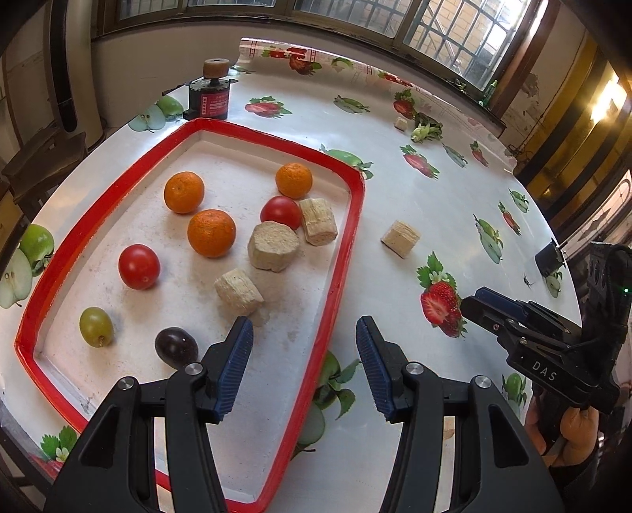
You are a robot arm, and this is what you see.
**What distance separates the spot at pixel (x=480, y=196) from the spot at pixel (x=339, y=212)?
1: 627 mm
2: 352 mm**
2

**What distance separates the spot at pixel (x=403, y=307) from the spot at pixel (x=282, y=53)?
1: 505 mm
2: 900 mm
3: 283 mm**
1

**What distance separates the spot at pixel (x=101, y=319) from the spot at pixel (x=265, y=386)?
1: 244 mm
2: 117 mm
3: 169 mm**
2

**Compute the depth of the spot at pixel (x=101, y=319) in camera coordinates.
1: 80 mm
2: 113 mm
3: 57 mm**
2

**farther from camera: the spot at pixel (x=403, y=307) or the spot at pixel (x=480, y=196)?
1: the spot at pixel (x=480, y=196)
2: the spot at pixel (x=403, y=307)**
1

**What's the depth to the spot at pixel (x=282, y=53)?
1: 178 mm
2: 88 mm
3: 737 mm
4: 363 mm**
4

